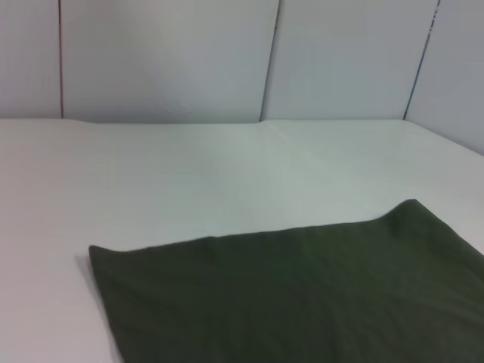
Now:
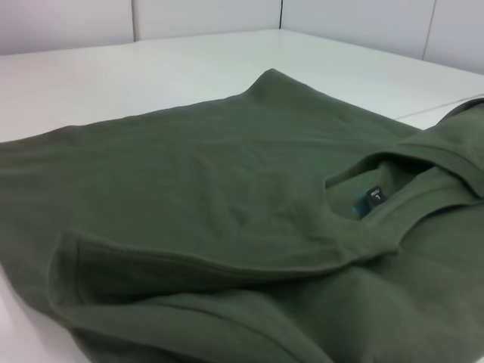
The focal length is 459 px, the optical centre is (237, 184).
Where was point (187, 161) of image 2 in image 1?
[325, 315]
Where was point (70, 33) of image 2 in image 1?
[207, 107]
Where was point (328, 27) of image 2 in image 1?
[461, 133]
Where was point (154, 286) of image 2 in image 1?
out of view
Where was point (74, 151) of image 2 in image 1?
[214, 276]
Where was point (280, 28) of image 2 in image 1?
[404, 119]
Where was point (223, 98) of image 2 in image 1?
[355, 220]
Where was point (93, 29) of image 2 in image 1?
[228, 105]
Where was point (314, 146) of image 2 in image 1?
[460, 319]
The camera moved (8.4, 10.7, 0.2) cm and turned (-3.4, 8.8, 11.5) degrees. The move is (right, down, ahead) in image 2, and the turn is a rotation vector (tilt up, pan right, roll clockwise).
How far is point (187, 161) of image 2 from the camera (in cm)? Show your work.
Same point in image 1: (325, 315)
Lens distortion: small
Corrected for the turn = (325, 315) rotated by (3.4, -8.8, -11.5) degrees = (274, 271)
Disparity in y = 271 - 161 = 110 px
Pixels from centre = 271 - 184 = 87 px
Depth = (focal length * move down - pixels from centre * move ahead) / disparity = (459 * 10.7 - 87 * 0.2) / 110 = (4911.3 - 17.4) / 110 = 4893.9 / 110 = 44.5 cm
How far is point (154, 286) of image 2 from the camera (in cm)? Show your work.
Same point in image 1: out of view, so can't triangulate
Estimated depth ≈ 26.6 cm
